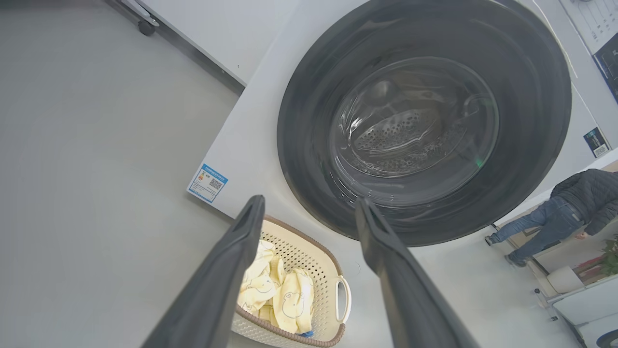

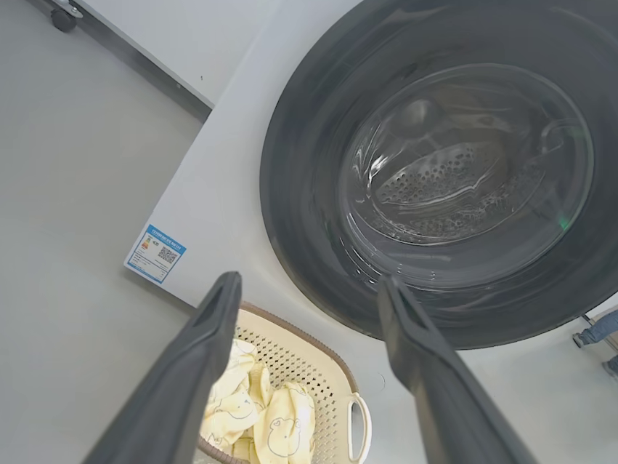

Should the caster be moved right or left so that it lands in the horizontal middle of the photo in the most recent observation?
Right.
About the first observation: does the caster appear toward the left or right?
Left.
